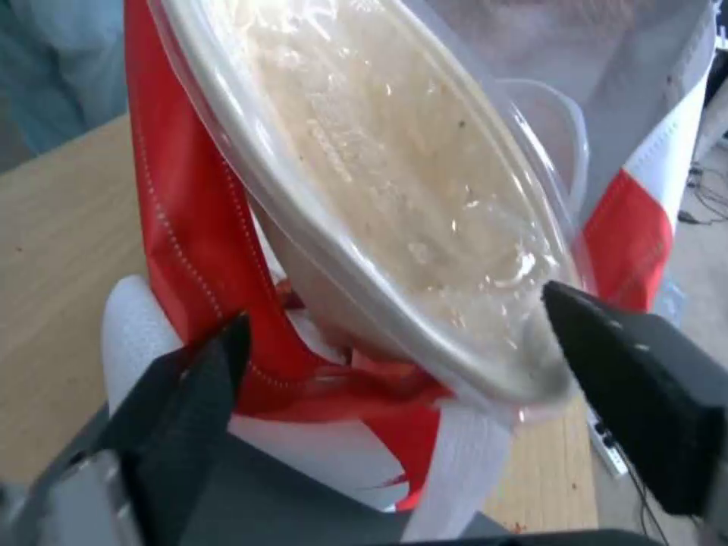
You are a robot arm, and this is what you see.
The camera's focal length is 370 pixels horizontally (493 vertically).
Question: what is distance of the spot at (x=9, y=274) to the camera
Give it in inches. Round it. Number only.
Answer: 12

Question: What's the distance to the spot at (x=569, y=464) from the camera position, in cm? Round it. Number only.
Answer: 32

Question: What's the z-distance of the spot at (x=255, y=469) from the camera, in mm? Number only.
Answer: 265

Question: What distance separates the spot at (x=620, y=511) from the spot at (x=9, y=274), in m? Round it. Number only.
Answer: 0.53

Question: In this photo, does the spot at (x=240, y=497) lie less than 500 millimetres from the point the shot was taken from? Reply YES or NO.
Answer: YES

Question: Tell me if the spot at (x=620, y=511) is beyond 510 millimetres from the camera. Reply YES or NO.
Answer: NO

